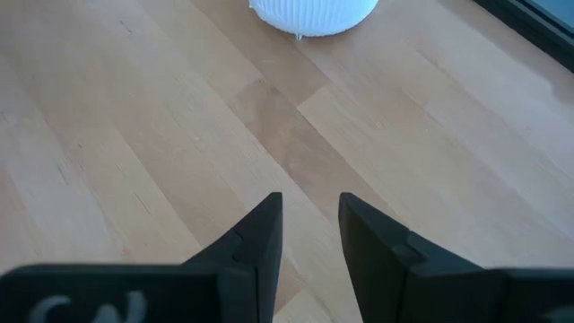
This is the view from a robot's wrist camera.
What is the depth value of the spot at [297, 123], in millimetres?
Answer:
The spot at [297, 123] sits about 274 mm away.
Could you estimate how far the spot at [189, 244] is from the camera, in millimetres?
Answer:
Somewhere near 235 mm.
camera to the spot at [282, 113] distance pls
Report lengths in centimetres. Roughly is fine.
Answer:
28 cm.
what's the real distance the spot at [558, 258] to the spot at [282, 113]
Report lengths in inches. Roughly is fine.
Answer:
Roughly 10 in in a straight line.
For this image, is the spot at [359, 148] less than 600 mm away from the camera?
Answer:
yes
